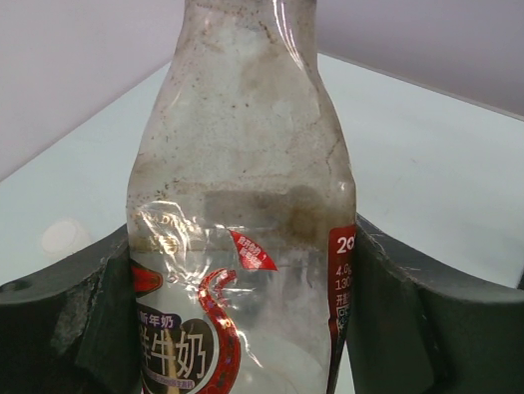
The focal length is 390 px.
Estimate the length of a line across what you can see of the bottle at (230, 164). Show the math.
Actual size ≈ 6.1 cm
Opposite edges: (135, 164), (349, 164)
Size in the image = 349 − 135 = 214 px
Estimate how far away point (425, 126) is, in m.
0.609
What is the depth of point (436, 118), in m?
0.617
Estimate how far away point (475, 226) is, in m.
0.489
